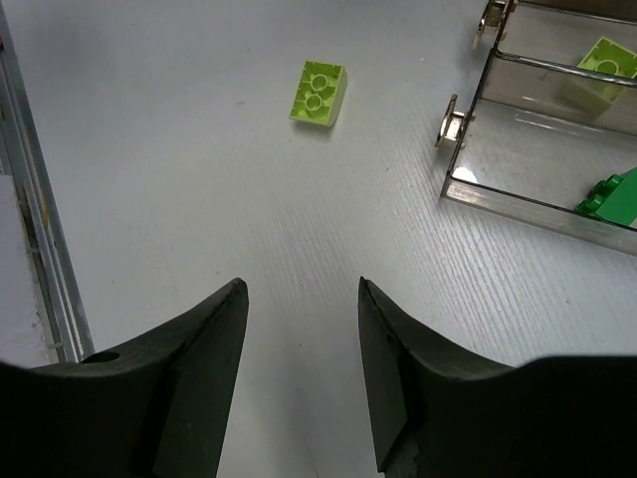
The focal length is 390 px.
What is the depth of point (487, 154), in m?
0.282
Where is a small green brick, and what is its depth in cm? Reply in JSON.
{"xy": [323, 82], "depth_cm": 30.1}
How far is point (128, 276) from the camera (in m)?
0.343
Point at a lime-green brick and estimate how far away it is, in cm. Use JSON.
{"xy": [611, 59], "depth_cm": 24.8}
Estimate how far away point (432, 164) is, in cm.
29.2
